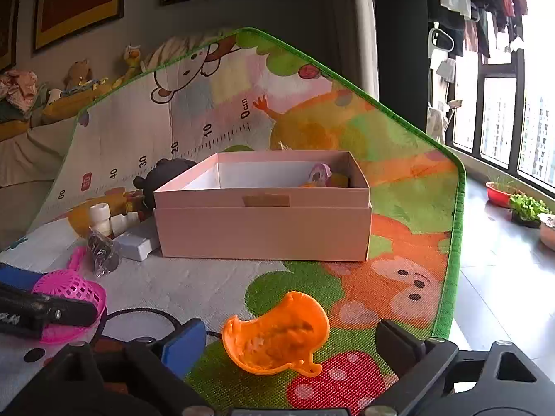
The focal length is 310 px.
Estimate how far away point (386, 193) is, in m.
0.43
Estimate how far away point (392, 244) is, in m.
0.30
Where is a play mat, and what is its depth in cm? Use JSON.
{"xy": [409, 176], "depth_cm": 45.1}
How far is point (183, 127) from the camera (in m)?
0.66
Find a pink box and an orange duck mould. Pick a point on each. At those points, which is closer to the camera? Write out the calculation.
Pink box: at (264, 222), depth ≈ 26.4 cm
Orange duck mould: at (276, 334), depth ≈ 15.3 cm
Compare the depths: 15.3 < 26.4
Closer to the camera: orange duck mould
